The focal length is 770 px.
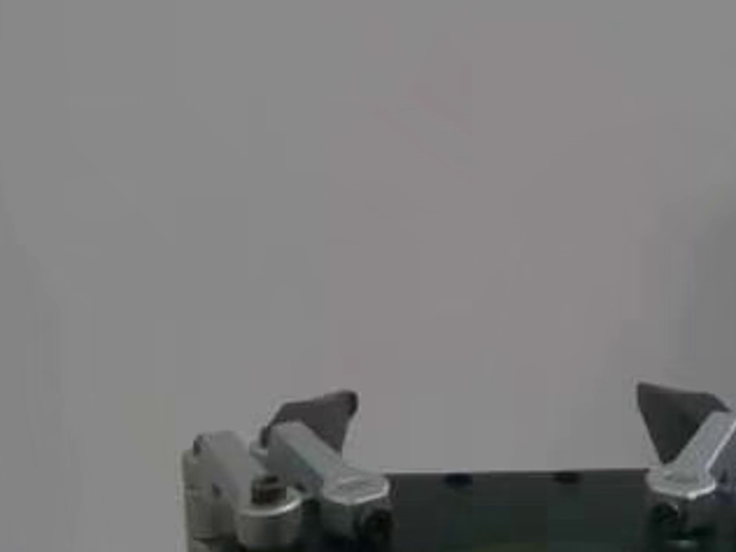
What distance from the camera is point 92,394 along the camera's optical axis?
61.1cm

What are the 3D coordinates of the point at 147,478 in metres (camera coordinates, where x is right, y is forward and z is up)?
(-0.159, 0.606, -0.148)

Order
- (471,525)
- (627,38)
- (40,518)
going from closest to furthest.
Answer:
(471,525) → (40,518) → (627,38)

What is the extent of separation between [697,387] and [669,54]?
304 mm

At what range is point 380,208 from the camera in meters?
0.640

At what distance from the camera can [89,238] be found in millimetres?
624

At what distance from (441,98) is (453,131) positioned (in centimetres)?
3.0

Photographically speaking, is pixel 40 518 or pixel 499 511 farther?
pixel 40 518

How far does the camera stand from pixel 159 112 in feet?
2.094

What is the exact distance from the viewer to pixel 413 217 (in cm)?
64.1

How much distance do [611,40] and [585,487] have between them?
594mm

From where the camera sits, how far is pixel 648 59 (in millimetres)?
672

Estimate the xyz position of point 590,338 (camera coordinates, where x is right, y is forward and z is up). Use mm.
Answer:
(189, 638, -53)

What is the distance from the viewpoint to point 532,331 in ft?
2.087

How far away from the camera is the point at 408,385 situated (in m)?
0.625

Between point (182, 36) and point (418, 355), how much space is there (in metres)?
0.322

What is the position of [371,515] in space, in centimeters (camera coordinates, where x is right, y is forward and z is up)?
(0.1, 15.5, -4.7)

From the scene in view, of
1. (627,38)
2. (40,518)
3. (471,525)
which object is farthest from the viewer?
(627,38)

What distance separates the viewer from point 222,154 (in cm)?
63.7

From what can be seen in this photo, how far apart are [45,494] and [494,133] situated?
44.2cm

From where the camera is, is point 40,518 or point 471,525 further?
point 40,518

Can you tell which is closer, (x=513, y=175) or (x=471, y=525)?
(x=471, y=525)

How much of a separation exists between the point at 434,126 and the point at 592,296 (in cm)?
19.8
